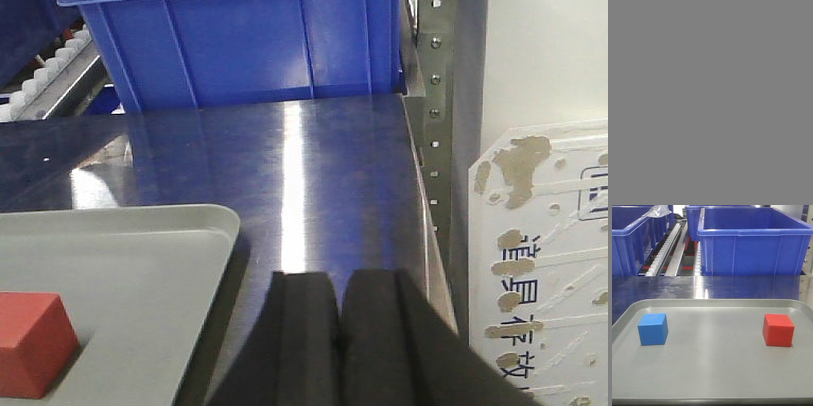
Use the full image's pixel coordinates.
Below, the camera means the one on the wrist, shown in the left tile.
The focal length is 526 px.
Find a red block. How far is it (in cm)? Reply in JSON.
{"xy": [32, 342], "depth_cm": 25.6}
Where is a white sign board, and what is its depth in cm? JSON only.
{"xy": [563, 246], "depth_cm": 88.8}
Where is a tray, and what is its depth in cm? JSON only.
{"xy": [107, 298], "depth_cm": 32.3}
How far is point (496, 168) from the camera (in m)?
0.82
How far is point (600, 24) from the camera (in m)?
0.74
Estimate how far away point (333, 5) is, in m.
0.54
